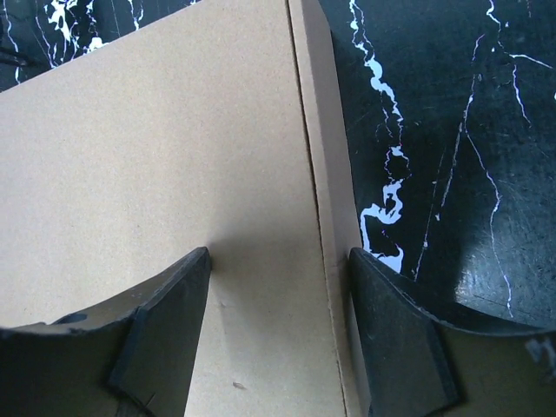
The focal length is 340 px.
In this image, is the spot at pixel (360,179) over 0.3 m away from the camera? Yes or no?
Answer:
no
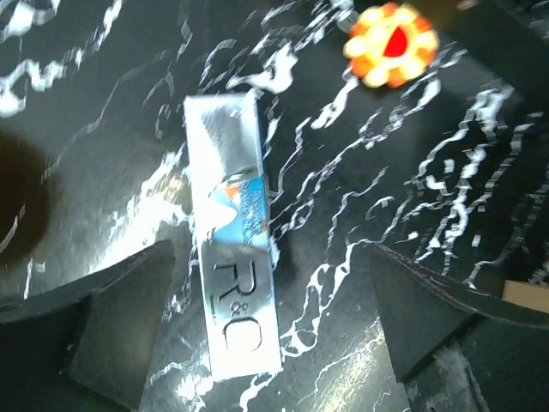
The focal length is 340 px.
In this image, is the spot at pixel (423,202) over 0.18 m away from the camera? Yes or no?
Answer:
yes
